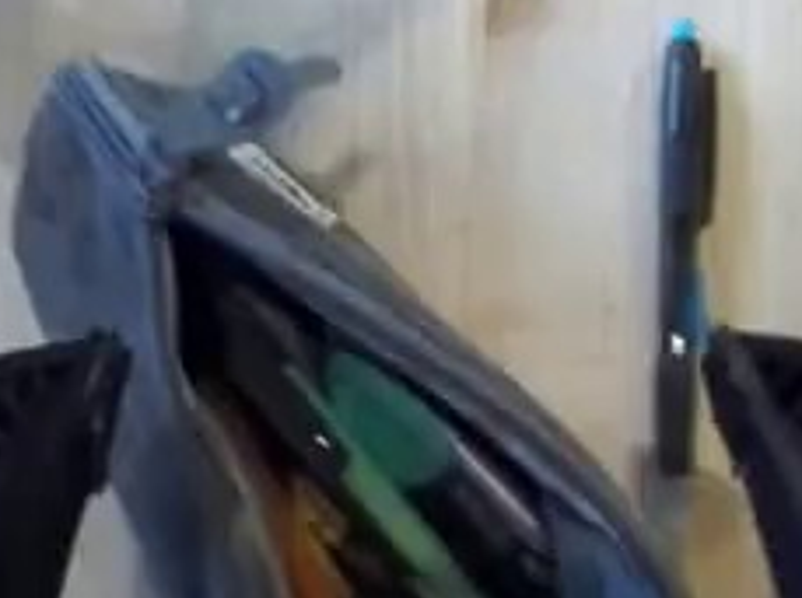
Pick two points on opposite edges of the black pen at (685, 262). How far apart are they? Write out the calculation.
Physical size ≈ 13.2 cm
Edges: (683, 474), (689, 22)
Size in the image = √((689 - 683)² + (474 - 22)²) = 452 px
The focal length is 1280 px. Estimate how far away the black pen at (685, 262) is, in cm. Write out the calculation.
Depth = focal length × physical size / size in the image = 1280 × 13.2 / 452 = 37.4 cm
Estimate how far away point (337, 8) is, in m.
0.389
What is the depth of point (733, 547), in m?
0.363
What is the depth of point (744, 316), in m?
0.372
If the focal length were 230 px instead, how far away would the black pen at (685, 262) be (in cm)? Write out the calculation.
Depth = focal length × physical size / size in the image = 230 × 13.2 / 452 = 6.7 cm
